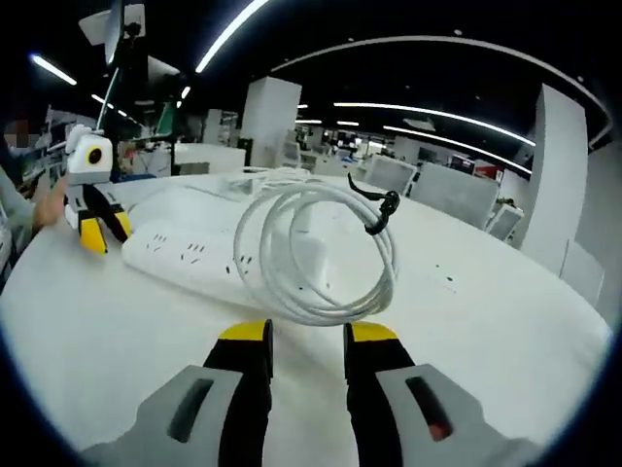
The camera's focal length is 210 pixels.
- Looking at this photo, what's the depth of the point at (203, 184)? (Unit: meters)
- 0.48 m
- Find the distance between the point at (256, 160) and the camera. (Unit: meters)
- 4.11 m
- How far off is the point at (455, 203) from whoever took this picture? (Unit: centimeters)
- 79 cm
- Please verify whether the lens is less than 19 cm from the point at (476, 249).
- no
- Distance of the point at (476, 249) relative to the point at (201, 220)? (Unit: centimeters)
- 59 cm
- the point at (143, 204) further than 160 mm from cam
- yes
